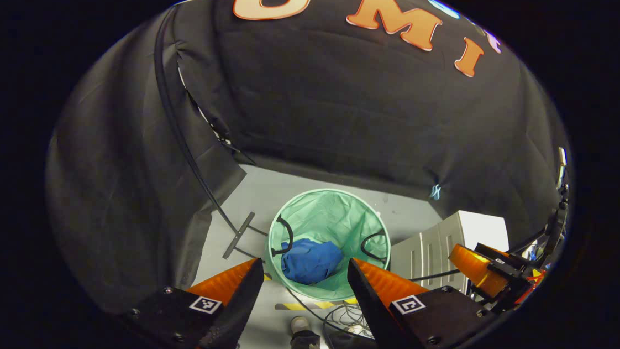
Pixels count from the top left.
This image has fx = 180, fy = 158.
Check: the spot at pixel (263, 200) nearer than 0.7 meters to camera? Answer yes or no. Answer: No
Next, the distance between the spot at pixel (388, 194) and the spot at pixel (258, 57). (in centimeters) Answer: 124.6 centimeters
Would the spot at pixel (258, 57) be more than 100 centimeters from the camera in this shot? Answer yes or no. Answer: No
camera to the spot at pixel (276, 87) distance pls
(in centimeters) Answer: 63.1 centimeters
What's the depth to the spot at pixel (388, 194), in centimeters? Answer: 122.2 centimeters
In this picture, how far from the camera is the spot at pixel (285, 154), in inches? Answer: 38.9 inches
